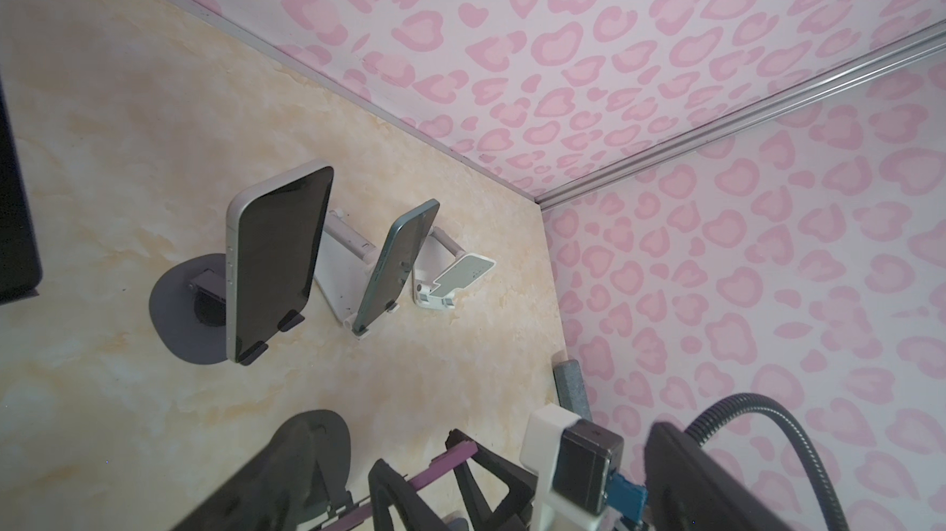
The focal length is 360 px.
**what sideways move puts the gripper in line with the grey round stand at column 197, row 340 in centimetres? Roughly is fine. Say it as you would aloud.**
Left by twenty-two centimetres.

**I want to know the distance between the gripper fingertips and the phone at column 407, row 233. (Unit: centimetres) Roughly is fine. Say it as you would aloud.**
Twenty-five centimetres.

**Measure the gap from the fingertips to the white stand at column 446, row 271. (Unit: centimetres) Roughly is fine. Say it as you would aloud.**
Thirty-six centimetres.

**Robot, how far forward along the approach axis is the grey round stand at column 197, row 340 from your fingertips in centimetres? Roughly is fine. Say it as you would aloud.**
Sixteen centimetres.

